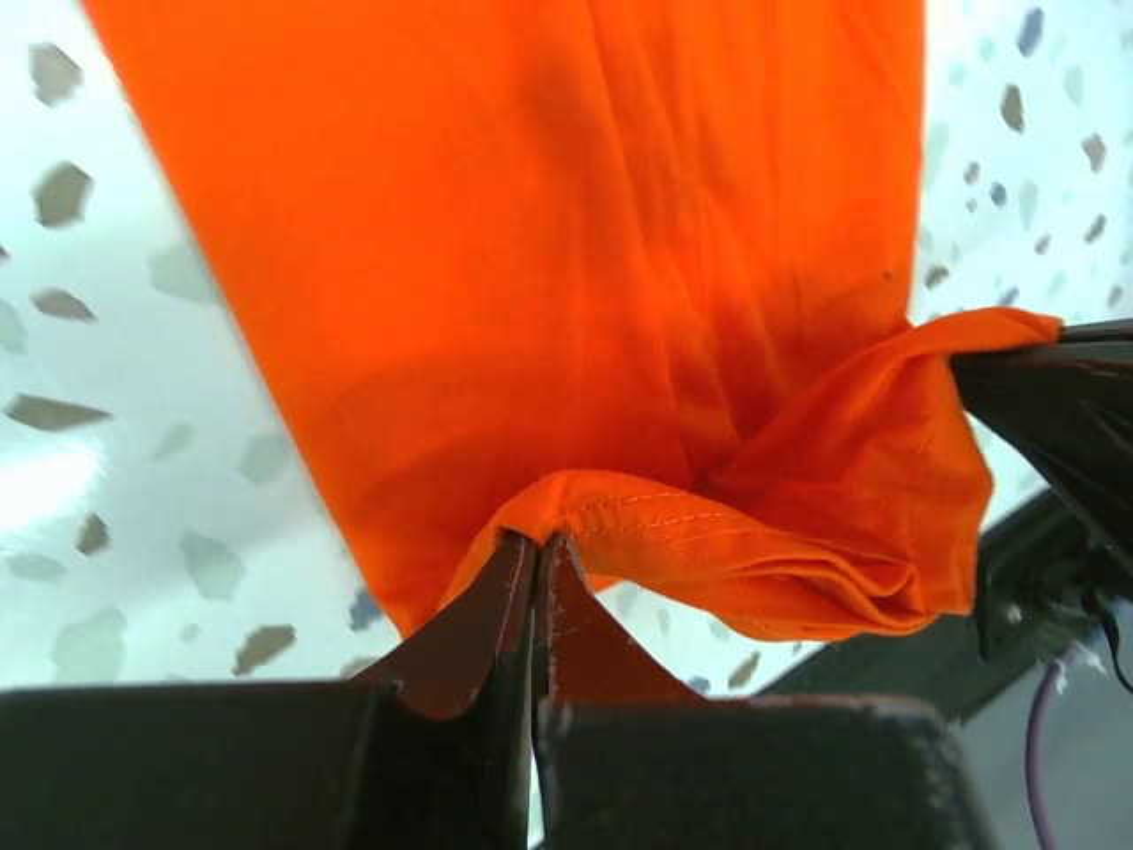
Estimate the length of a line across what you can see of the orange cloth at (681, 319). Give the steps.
Actual size ≈ 20.7 cm
Edge pixels: (238, 319), (1050, 319)
Size in the image = 1050 - 238 = 812 px
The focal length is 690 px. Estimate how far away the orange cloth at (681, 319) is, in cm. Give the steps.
Depth = focal length * actual size / size in the image = 690 * 20.7 / 812 = 17.6 cm
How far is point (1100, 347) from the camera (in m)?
0.165
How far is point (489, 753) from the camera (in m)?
0.055
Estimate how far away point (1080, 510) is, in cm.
17.4
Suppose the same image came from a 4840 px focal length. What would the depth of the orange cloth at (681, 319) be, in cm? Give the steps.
Depth = focal length * actual size / size in the image = 4840 * 20.7 / 812 = 123.4 cm
